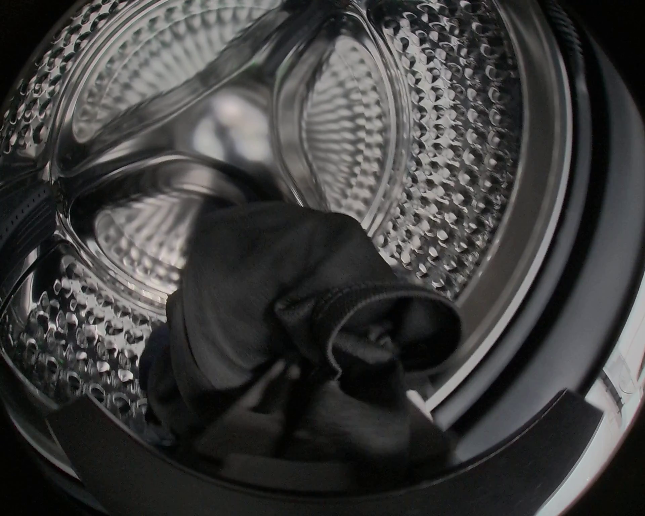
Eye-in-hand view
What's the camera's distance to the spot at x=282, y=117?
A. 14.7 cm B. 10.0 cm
A
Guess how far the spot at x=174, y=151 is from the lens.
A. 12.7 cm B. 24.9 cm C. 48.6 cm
A
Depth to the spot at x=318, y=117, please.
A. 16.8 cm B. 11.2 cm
A
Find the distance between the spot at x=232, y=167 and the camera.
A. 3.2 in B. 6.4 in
B
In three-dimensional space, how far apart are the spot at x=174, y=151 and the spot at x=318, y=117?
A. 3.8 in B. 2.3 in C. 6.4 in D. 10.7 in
C
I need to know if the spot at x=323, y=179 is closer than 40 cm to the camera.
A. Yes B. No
A
